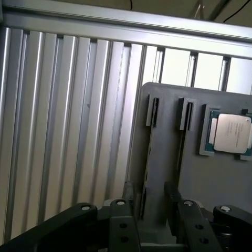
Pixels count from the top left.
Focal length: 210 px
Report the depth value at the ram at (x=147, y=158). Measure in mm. 228
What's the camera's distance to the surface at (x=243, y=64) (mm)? 239
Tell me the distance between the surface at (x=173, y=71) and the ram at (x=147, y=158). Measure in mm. 106
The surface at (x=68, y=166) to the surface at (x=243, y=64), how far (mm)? 241
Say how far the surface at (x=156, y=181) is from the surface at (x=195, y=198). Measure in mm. 51
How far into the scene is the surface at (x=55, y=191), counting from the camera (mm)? 252
